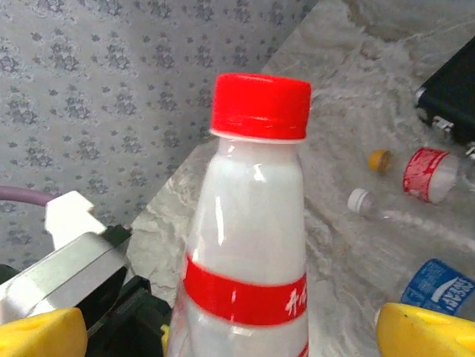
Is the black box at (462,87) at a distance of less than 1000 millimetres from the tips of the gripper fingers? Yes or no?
Yes
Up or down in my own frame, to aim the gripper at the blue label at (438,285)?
It's down in the gripper's frame.
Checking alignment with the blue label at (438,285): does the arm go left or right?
Looks like right.
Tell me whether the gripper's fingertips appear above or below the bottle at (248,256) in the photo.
The gripper's fingertips appear below the bottle at (248,256) in the photo.
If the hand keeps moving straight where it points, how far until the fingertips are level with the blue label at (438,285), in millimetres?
Around 184 millimetres forward.
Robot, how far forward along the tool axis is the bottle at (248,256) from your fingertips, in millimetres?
Close to 18 millimetres.
